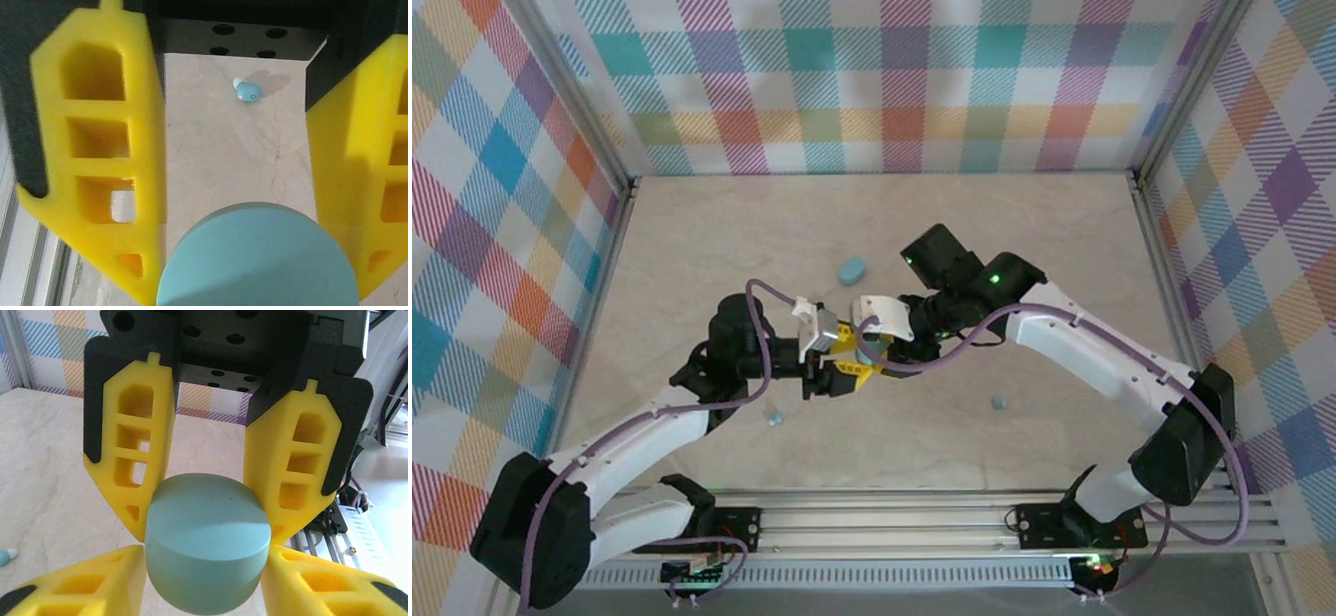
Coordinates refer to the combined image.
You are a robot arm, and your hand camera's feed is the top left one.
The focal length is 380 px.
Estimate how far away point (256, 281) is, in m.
0.072
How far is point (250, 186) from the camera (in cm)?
32.0
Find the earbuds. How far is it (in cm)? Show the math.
Location: (248, 91)
Edge pixels: (235, 89), (261, 89)
Size in the image = 261 - 235 = 26 px
Real size ≈ 2.3 cm
Depth = focal length * real size / size in the image = 380 * 2.3 / 26 = 33.6 cm
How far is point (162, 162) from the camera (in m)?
0.077
